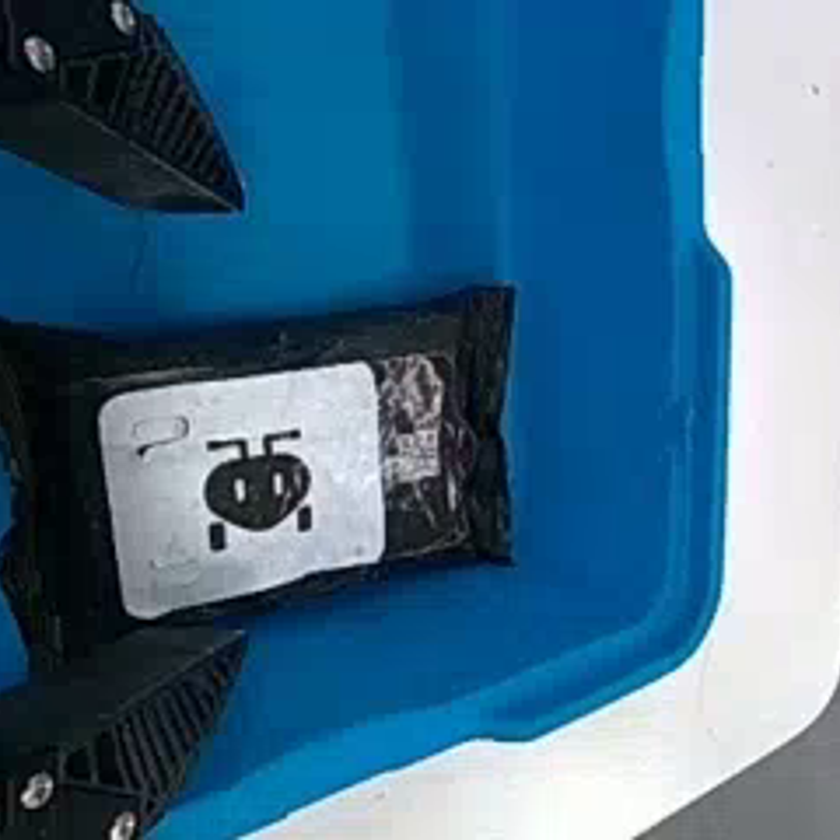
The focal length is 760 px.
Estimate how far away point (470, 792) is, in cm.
27.3
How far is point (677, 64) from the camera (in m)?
0.202
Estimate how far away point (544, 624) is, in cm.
21.6
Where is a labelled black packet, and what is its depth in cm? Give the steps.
Location: (253, 463)
Endpoints: (15, 493), (504, 462)
Apparent size = sqrt((504 - 15)**2 + (493 - 462)**2) = 490 px
True size ~ 12.5 cm
Depth = focal length * true size / apparent size = 760 * 12.5 / 490 = 19.4 cm
